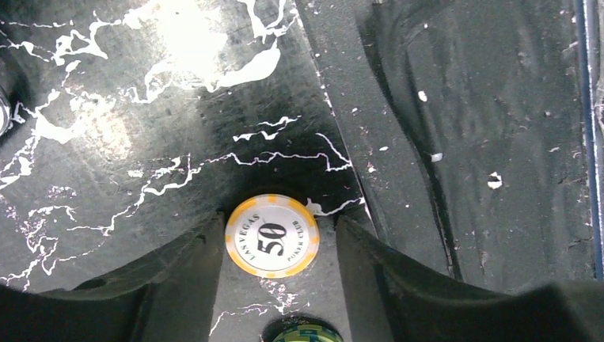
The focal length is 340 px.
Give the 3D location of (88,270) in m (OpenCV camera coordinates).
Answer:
(-0.101, 0.047, 0.154)

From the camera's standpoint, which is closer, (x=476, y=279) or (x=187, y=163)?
(x=187, y=163)

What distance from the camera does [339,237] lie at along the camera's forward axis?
0.143 meters

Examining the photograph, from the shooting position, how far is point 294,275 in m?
0.161

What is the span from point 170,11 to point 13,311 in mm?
112

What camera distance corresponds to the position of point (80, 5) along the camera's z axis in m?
0.118

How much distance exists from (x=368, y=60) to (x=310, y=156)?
0.142 feet

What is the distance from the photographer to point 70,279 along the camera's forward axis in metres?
0.155

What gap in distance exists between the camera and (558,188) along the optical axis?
155 mm

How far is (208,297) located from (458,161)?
0.116 m

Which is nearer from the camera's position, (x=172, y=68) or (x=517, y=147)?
(x=172, y=68)

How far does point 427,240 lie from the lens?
6.57 inches

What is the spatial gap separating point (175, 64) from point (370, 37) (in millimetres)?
74

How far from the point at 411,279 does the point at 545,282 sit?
136 mm

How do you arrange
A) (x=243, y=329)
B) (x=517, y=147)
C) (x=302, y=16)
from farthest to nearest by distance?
(x=243, y=329) → (x=517, y=147) → (x=302, y=16)

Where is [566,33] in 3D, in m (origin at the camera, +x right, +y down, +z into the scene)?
(0.098, -0.051, 0.132)

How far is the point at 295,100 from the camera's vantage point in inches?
5.27

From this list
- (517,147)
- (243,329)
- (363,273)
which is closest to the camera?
(363,273)

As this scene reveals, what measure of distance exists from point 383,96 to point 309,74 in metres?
0.032

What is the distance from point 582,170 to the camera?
152 mm

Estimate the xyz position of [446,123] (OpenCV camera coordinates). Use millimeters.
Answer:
(59, -20, 144)

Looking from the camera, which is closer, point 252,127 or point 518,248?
point 252,127

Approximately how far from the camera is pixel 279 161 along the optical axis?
14.2cm
